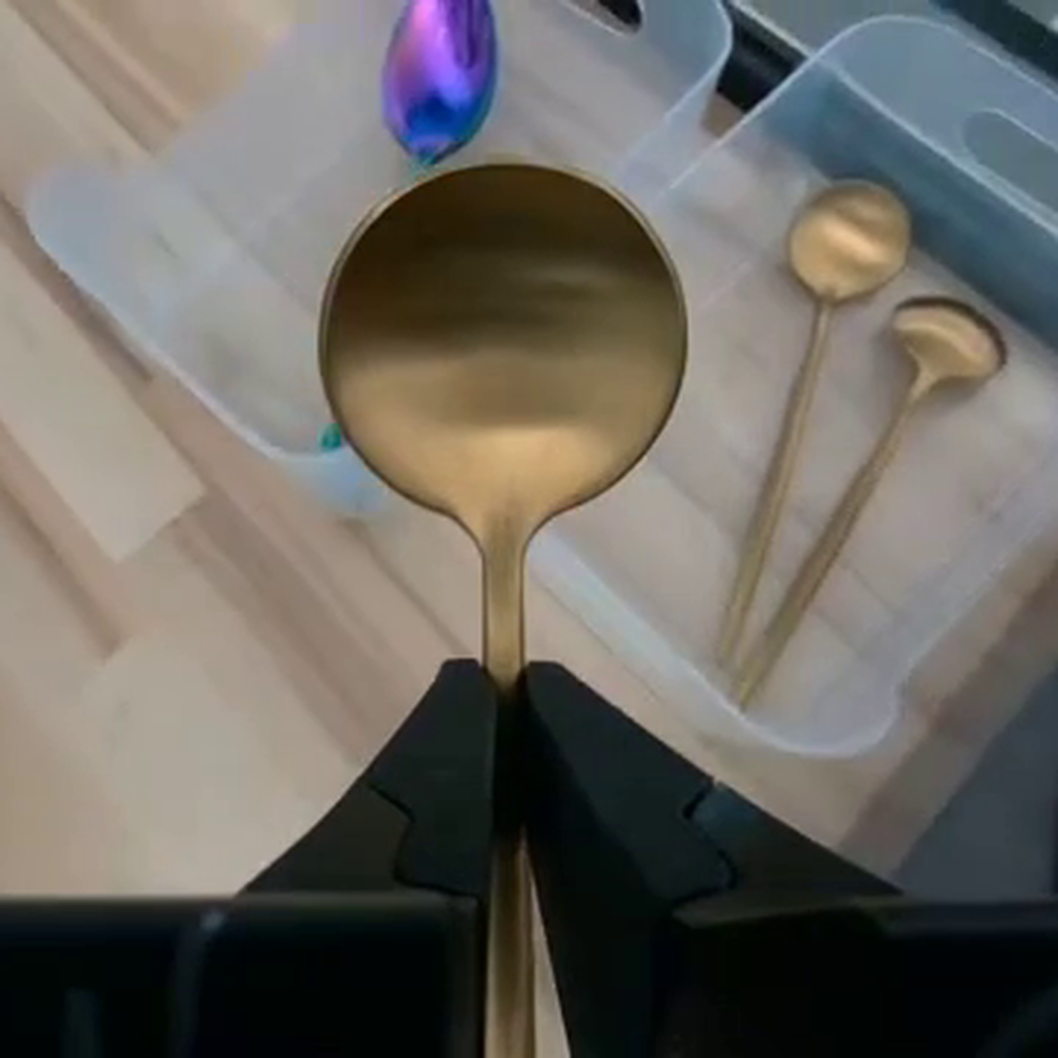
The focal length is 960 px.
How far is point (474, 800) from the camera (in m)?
0.072
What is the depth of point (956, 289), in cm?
33.8
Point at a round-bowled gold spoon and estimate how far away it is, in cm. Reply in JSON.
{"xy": [850, 236], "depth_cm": 32.5}
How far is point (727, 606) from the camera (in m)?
0.311
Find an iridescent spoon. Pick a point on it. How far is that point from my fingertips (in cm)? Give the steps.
Where the fingertips would meet: pixel (521, 699), depth ≈ 10.9 cm
Iridescent spoon: pixel (424, 113), depth ≈ 34.1 cm
Ahead = object depth − fingertip depth = 34.1 − 10.9 = 23.2 cm
Right of the fingertips ≈ -1.2 cm
Down from the fingertips ≈ -17.0 cm
Total distance = √(ahead² + right² + down²) = √(23.2² + (-1.2)² + (-17.0)²) = 28.8 cm
